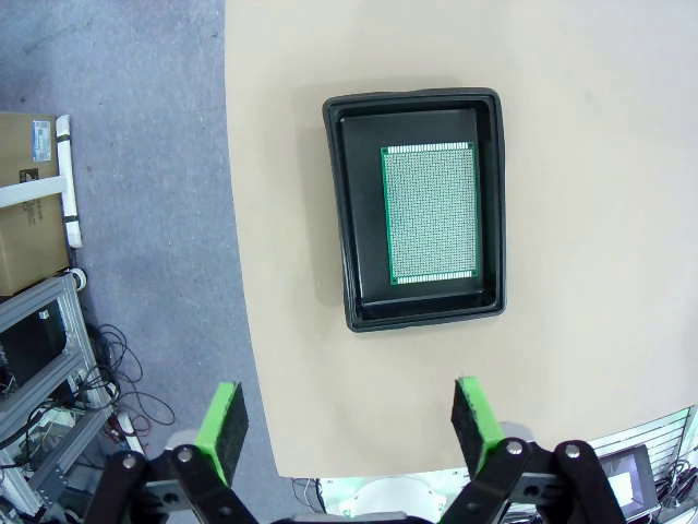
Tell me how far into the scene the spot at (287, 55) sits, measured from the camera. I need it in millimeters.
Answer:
291 mm
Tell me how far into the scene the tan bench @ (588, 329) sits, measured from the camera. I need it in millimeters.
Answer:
366 mm
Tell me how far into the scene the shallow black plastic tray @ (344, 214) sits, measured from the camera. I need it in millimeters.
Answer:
299 mm
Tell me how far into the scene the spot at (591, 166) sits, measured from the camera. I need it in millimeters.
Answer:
317 mm
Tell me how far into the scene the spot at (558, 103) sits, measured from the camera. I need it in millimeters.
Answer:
301 mm
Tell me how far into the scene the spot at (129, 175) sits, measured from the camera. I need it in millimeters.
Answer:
1155 mm
